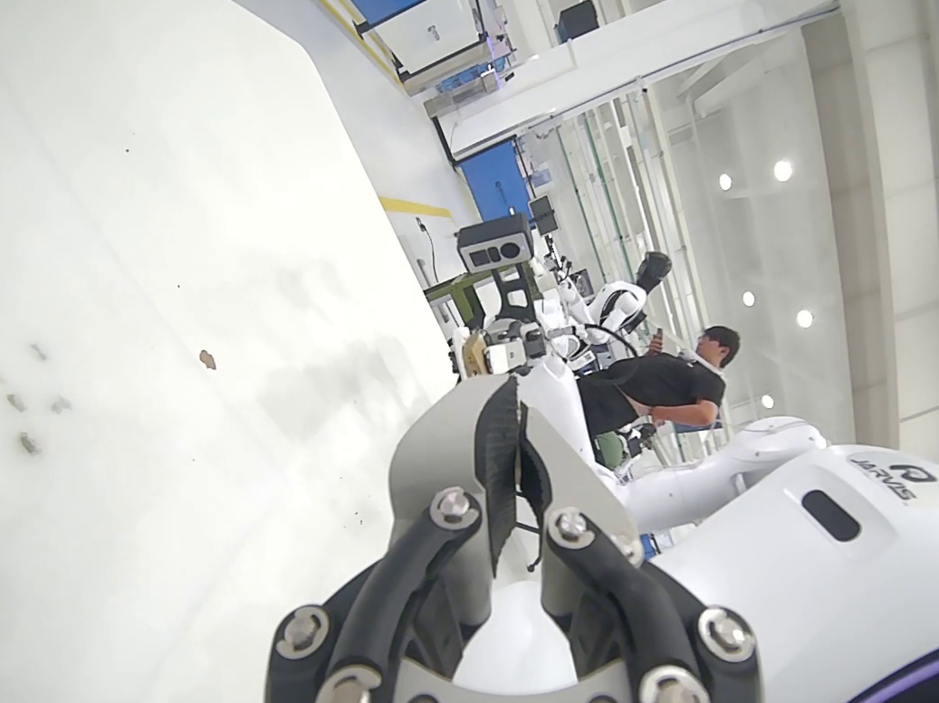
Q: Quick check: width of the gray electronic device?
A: 4.1 cm
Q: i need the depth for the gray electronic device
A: 39.0 cm
